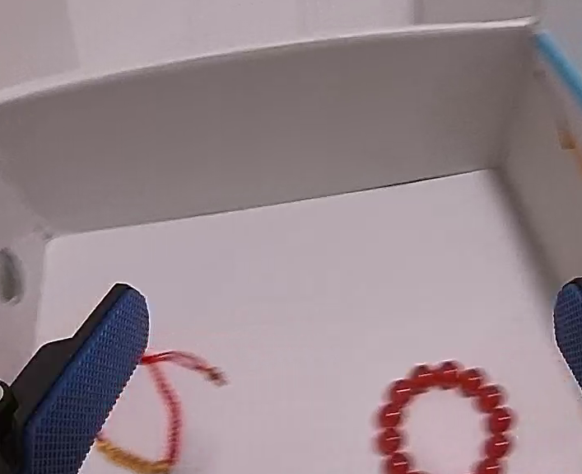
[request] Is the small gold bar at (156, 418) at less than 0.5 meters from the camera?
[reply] Yes.
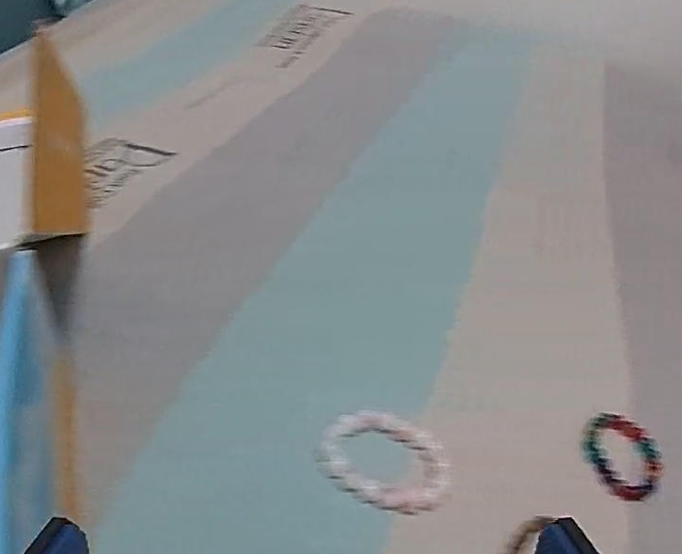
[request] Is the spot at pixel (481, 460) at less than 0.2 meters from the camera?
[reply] No.
